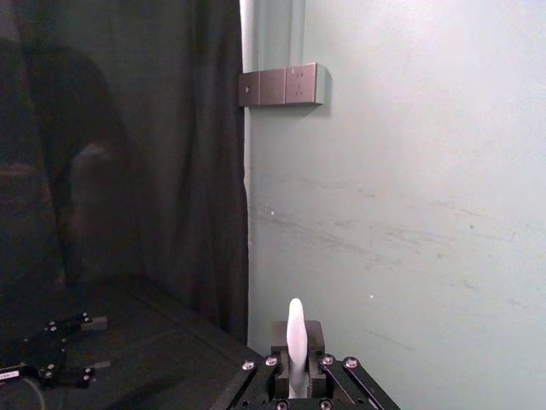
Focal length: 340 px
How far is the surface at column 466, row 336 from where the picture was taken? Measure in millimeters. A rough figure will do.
651 mm.
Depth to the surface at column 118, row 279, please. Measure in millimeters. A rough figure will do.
910 mm.
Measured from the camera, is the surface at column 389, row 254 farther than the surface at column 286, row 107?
No.
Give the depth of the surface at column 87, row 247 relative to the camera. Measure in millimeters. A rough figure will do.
865 mm.
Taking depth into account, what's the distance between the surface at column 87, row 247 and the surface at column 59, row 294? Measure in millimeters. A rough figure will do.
128 mm.
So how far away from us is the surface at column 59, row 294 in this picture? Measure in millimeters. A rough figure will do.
823 mm.
